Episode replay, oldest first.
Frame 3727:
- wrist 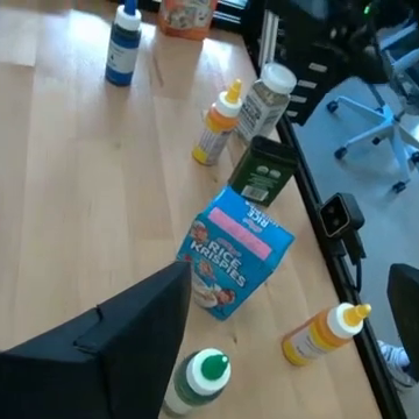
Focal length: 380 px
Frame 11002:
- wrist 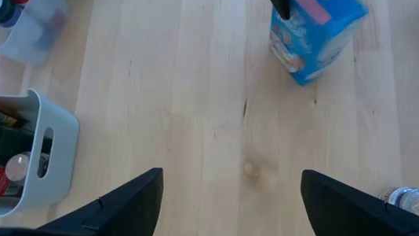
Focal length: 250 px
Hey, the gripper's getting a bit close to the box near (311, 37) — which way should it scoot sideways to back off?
left
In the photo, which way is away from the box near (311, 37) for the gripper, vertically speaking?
down
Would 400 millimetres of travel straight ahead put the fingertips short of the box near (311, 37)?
no
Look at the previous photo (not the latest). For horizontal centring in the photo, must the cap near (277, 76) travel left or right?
left
